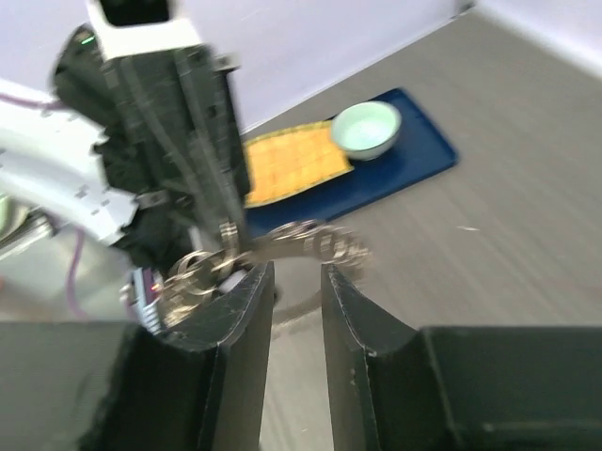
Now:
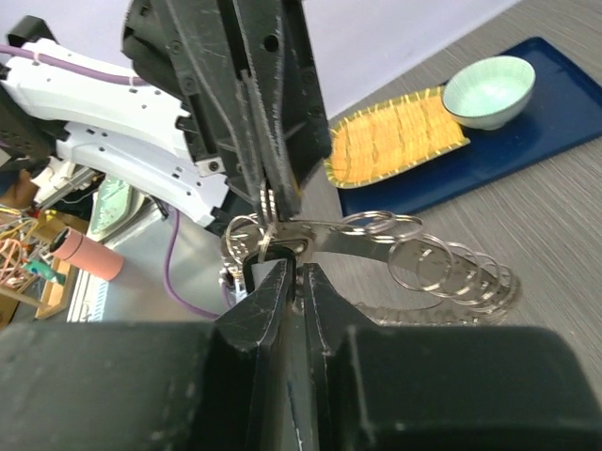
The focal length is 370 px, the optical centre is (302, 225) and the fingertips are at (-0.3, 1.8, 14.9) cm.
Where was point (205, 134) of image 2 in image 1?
[149, 173]
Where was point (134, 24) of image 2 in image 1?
[65, 64]
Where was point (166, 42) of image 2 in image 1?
[118, 98]
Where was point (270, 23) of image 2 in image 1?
[212, 97]
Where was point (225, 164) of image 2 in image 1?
[168, 198]
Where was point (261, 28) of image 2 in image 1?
[207, 101]
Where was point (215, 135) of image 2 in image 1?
[162, 175]
